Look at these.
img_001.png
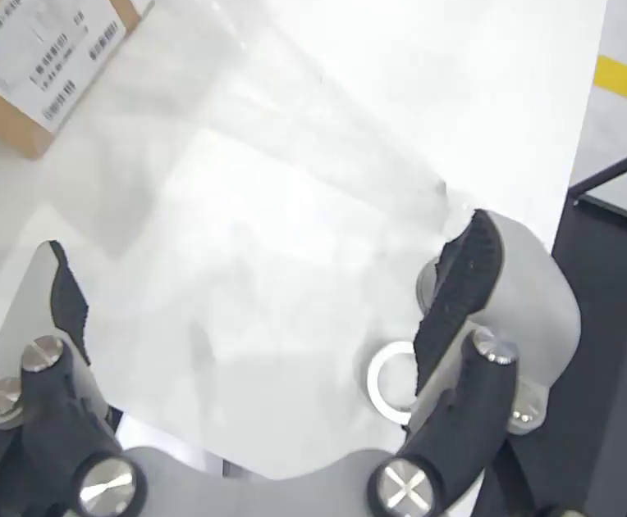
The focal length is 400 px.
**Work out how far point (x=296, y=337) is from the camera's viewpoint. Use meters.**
0.267 m.

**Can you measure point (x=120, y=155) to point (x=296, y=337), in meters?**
0.184 m.

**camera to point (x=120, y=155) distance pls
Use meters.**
0.273 m.

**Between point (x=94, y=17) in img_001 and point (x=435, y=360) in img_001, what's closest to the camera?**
Point (x=435, y=360) in img_001.

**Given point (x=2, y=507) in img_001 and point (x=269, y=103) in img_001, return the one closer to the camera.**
Point (x=2, y=507) in img_001.

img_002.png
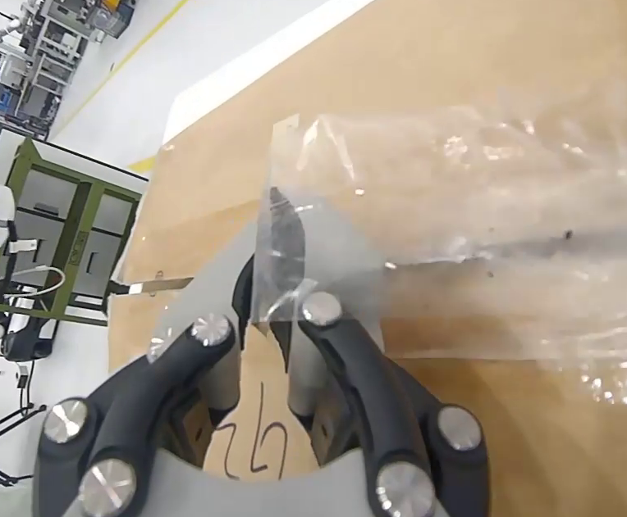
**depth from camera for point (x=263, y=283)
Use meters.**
0.099 m.

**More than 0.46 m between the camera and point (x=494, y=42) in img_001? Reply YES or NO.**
NO.

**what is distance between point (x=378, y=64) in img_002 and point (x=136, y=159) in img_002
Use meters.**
2.775 m.

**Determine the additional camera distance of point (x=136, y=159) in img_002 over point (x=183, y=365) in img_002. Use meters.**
2.492 m.

